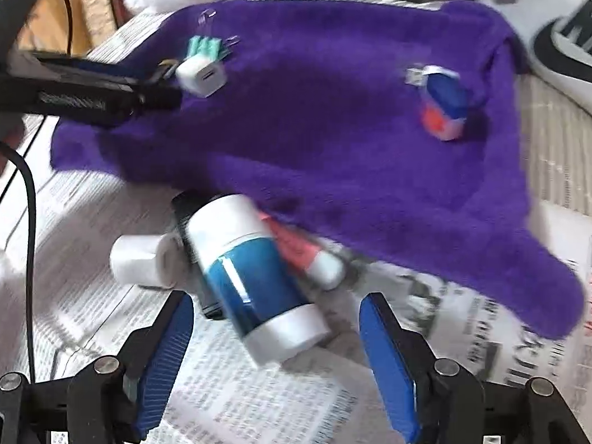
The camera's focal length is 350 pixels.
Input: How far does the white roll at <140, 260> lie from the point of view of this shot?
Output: 16.5 centimeters.
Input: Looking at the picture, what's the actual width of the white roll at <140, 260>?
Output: 2.6 centimeters.
